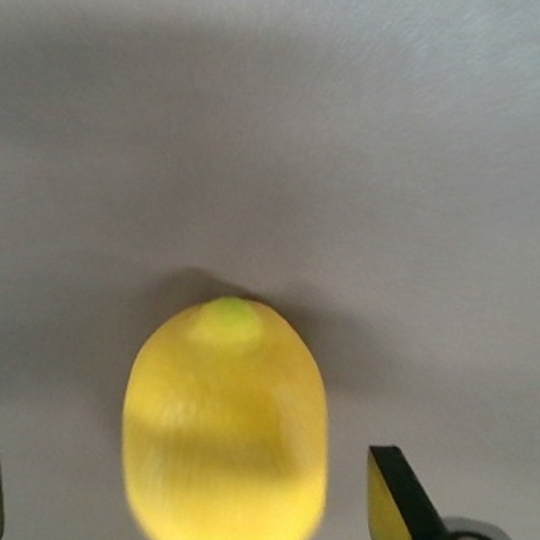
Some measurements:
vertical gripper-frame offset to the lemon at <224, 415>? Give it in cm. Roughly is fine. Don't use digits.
Up: one centimetre

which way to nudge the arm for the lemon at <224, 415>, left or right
Right

